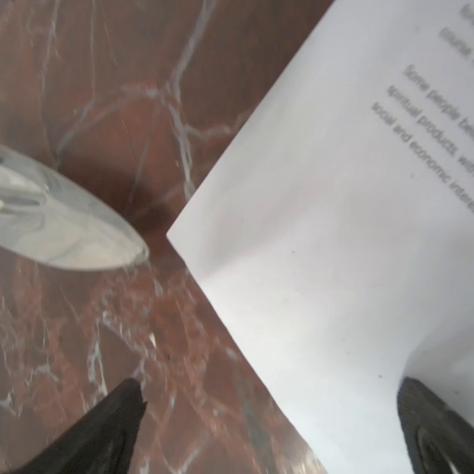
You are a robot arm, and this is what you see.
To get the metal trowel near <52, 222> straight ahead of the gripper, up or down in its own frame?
up
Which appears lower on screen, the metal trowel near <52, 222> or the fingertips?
the fingertips
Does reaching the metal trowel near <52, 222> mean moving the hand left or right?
left
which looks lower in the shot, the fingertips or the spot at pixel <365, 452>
the spot at pixel <365, 452>
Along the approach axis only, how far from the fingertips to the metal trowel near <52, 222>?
74 millimetres
